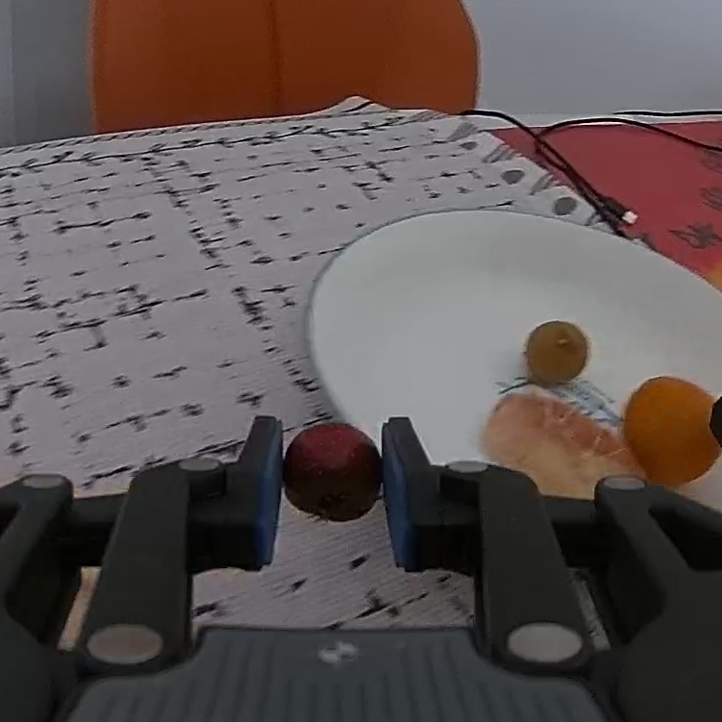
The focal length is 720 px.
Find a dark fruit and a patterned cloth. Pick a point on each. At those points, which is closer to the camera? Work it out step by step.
Dark fruit: pixel (330, 462), depth ≈ 12.9 cm
Patterned cloth: pixel (89, 311), depth ≈ 28.0 cm
Comparison: 12.9 < 28.0
Closer: dark fruit
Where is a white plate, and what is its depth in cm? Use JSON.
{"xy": [420, 319], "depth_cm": 28.6}
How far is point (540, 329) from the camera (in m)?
0.268
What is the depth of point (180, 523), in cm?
8.4
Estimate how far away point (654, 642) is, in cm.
5.7
